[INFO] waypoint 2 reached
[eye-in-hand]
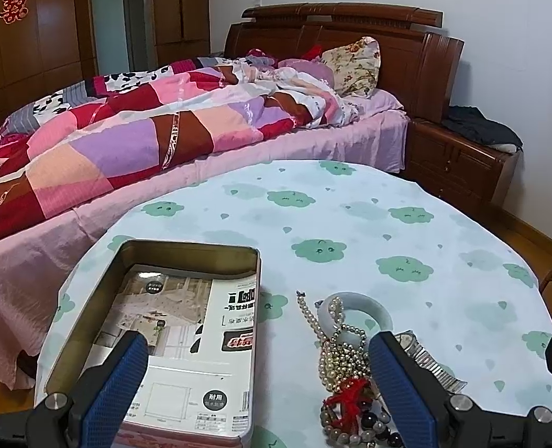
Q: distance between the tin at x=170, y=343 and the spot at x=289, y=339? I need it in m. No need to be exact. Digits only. 0.11
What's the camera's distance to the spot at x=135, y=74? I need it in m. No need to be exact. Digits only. 1.91
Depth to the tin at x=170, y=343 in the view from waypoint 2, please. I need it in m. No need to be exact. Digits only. 0.27
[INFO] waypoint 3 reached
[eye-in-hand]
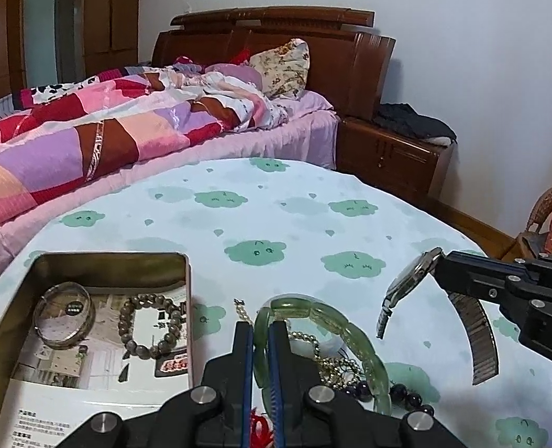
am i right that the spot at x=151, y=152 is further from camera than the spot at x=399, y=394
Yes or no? Yes
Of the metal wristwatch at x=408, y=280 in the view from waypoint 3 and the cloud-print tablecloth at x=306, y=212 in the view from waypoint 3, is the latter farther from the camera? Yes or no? Yes
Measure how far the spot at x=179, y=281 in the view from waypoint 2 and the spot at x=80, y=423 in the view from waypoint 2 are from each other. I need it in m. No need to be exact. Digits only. 0.28
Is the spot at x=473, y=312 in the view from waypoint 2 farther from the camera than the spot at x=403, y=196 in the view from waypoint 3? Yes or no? No
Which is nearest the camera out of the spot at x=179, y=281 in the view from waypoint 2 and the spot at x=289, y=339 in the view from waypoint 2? spot at x=289, y=339 in the view from waypoint 2
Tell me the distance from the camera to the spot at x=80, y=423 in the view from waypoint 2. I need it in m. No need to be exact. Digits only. 0.06
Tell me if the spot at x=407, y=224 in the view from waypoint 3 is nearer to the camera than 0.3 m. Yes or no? No
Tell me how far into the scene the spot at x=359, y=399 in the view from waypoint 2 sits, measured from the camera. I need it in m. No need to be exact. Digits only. 0.20
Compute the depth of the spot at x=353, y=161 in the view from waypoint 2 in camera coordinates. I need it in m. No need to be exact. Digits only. 1.32
